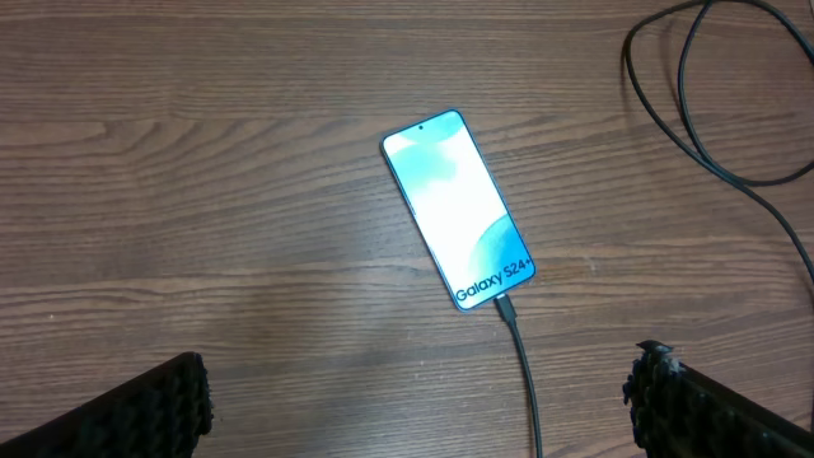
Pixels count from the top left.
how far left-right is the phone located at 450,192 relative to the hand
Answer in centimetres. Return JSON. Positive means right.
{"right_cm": 3.6}

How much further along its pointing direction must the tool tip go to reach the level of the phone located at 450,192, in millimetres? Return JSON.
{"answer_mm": 250}

